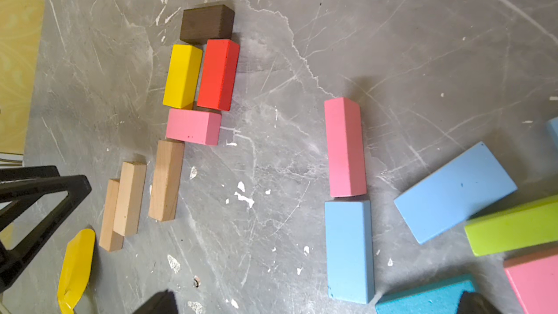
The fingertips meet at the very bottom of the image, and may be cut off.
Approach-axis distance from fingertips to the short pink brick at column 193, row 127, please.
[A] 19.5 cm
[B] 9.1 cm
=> [A]
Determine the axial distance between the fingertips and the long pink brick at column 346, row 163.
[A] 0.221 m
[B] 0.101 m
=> [B]
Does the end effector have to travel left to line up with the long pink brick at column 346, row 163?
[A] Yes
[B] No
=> [B]
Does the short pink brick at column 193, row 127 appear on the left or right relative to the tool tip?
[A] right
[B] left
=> [B]
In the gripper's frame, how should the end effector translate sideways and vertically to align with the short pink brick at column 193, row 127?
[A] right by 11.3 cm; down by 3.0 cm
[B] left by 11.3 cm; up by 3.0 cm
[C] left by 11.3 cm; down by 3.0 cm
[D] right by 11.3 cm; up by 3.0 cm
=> [C]
